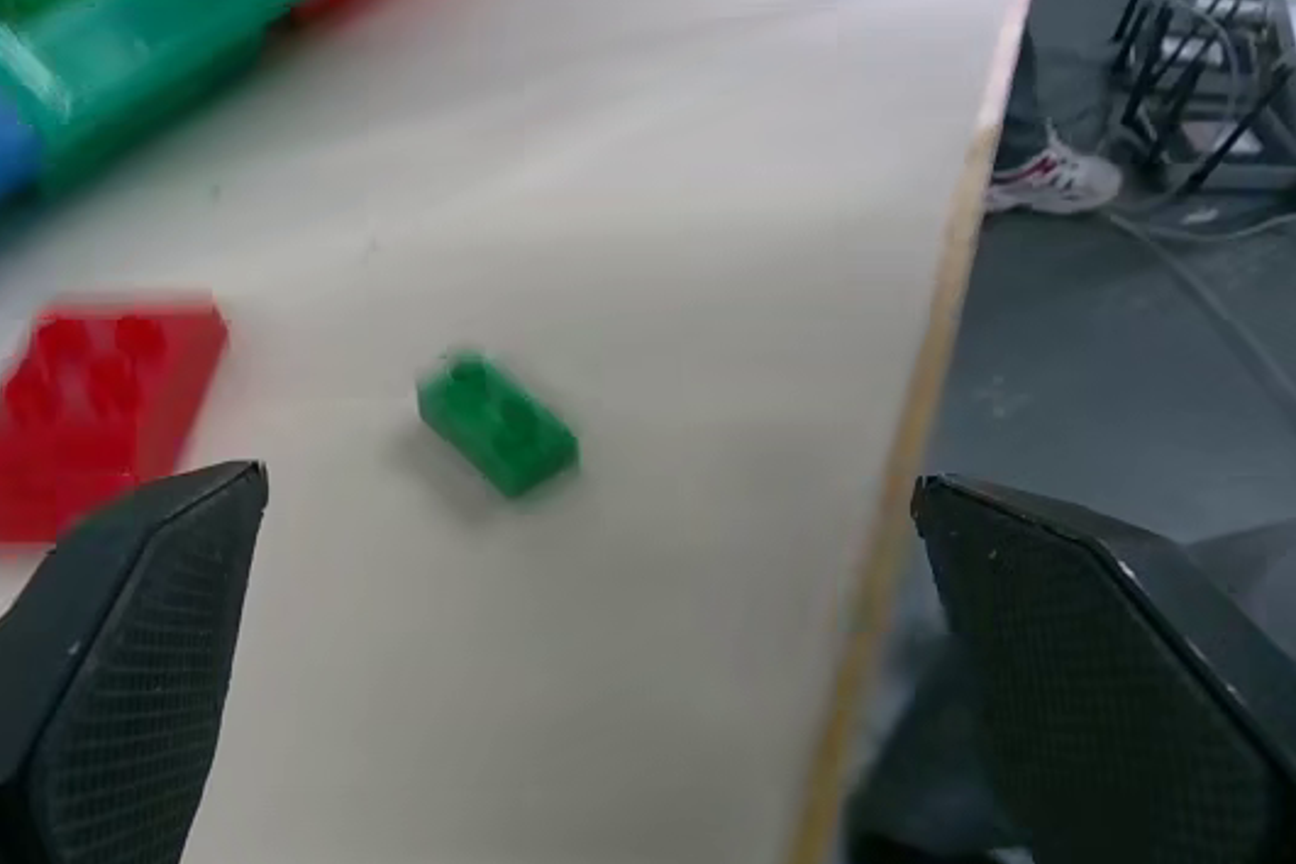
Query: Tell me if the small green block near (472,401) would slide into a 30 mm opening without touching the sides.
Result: Yes.
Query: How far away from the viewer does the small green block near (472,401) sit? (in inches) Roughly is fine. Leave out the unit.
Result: 7
